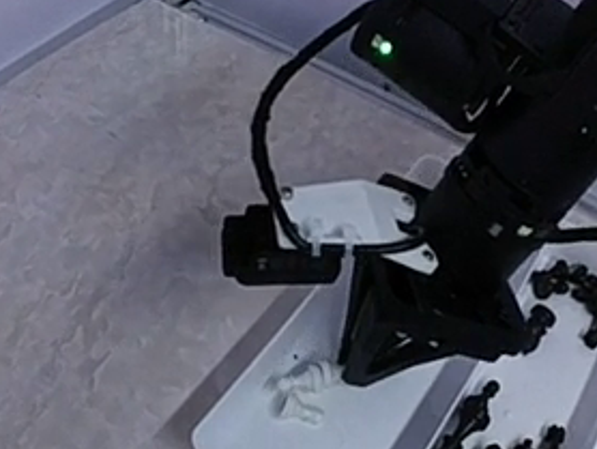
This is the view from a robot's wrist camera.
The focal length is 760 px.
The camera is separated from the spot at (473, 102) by 0.323 meters.
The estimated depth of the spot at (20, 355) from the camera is 0.431 meters.
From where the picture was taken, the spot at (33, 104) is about 0.586 meters away.
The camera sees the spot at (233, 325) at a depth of 0.457 meters.
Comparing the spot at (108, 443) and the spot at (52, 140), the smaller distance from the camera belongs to the spot at (108, 443).
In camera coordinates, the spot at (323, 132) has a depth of 0.581 meters.
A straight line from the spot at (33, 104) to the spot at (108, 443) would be 0.308 meters long.
